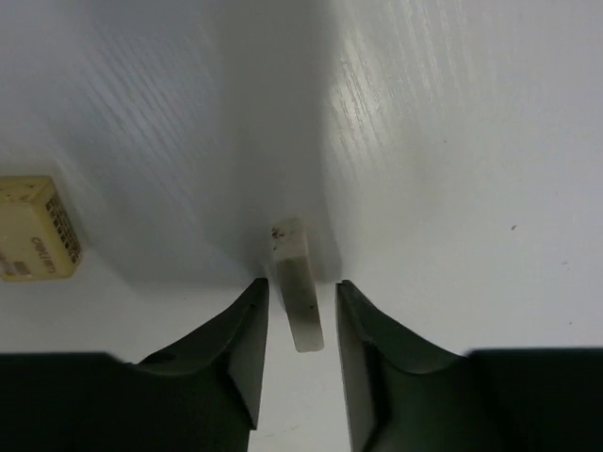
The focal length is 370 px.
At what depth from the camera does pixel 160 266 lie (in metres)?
0.138

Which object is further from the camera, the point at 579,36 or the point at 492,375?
the point at 579,36

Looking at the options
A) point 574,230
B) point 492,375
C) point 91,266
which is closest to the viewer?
point 492,375

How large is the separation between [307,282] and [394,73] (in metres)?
0.072

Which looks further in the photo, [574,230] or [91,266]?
[574,230]

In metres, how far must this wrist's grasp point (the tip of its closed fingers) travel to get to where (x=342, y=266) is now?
0.018

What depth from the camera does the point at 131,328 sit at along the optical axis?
0.513ft

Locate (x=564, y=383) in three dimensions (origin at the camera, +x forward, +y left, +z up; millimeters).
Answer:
(32, -22, -13)

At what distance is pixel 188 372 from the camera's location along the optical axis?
5.9 cm

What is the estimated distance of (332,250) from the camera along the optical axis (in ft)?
0.475

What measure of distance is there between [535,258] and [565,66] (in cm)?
8.4

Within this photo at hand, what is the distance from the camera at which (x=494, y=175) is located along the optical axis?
0.134 metres

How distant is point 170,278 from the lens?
14.2 centimetres

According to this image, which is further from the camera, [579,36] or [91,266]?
[91,266]

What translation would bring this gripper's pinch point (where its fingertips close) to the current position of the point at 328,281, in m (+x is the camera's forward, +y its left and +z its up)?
(0.006, -0.011, 0.001)

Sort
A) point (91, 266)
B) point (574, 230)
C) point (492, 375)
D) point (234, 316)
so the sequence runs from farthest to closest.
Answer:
1. point (574, 230)
2. point (91, 266)
3. point (234, 316)
4. point (492, 375)

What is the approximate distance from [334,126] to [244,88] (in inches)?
1.14

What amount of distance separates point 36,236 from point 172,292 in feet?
0.169

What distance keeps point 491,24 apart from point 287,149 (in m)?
0.067

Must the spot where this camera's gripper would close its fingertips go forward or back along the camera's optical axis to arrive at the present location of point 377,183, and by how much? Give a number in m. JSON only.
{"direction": "back", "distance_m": 0.020}

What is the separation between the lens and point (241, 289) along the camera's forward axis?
0.495ft

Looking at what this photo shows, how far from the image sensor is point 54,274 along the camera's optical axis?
0.120 meters

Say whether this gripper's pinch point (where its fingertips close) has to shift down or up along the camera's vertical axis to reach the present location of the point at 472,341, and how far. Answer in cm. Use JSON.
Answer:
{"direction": "down", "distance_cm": 3.8}

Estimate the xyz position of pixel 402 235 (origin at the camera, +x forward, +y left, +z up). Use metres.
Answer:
(0.145, -0.037, -0.002)

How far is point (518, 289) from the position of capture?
17.6 cm

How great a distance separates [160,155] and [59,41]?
0.036m

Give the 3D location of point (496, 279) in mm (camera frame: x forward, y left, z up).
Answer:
(169, -86, -22)
